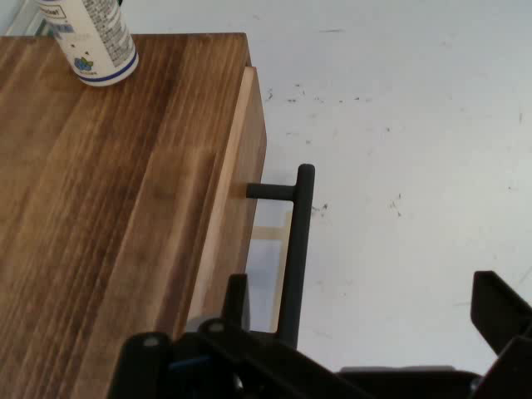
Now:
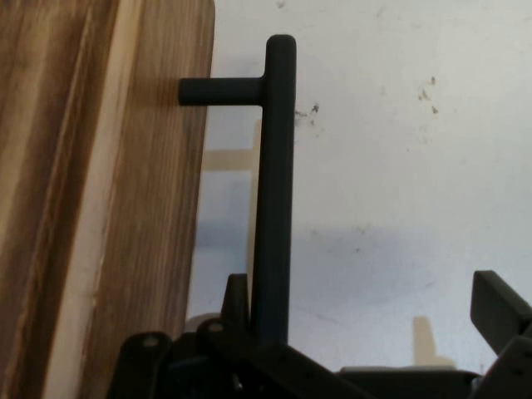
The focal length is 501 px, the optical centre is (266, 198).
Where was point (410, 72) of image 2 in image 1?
[385, 190]
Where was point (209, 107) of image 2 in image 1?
[258, 200]
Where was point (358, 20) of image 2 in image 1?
[356, 155]
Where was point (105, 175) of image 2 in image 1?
[218, 227]
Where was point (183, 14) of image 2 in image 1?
[252, 148]
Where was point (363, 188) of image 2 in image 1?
[351, 257]
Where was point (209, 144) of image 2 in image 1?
[256, 222]
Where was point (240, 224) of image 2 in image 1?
[272, 274]
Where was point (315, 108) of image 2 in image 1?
[325, 206]
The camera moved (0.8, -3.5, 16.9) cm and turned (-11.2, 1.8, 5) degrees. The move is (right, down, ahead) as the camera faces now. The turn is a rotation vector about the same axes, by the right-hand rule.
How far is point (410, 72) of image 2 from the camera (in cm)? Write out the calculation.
Match in image 1: (385, 190)
Lens distortion: small
Corrected for the turn = (385, 190) rotated by (11.2, -1.8, -5) degrees = (366, 81)
Shift in x = 366 - 410 = -44 px
Pixels from centre = 366 - 266 = 100 px
Depth = (focal length * move right - pixels from centre * move ahead) / shift = (501 * 0.8 - 100 * 16.9) / (-44) = (400.8 - 1690) / (-44) = -1289.2 / (-44) = 29.3 cm
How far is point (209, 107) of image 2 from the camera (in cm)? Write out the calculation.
Match in image 1: (258, 200)
Lens distortion: small
Corrected for the turn = (258, 200) rotated by (11.2, -1.8, -5) degrees = (238, 102)
Shift in x = 238 - 209 = 29 px
Pixels from centre = 238 - 266 = -28 px
Depth = (focal length * move right - pixels from centre * move ahead) / shift = (501 * 0.8 - (-28) * 16.9) / 29 = (400.8 - (-473.2)) / 29 = 874 / 29 = 30.1 cm
